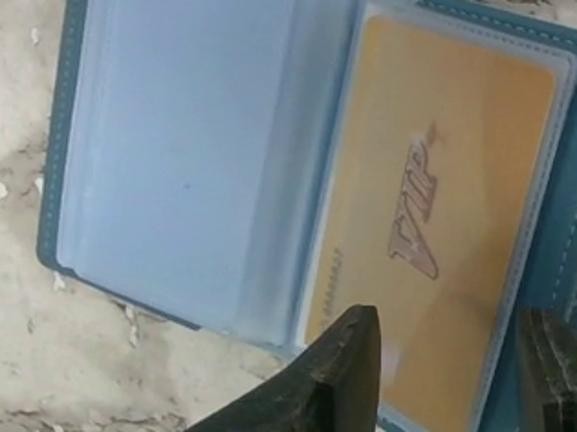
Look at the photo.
How far is the surface at (317, 79) from me, looking through this camera?
(1) 10.8 cm
(2) 6.0 cm
(3) 19.2 cm
Answer: 3
What is the distance between the surface at (206, 15) and the surface at (110, 409), measured point to point?
(1) 3.0 cm
(2) 12.5 cm
(3) 6.1 cm
Answer: 2
how much behind the surface at (510, 260) is the surface at (206, 15)
(1) 2.3 cm
(2) 4.7 cm
Answer: 2
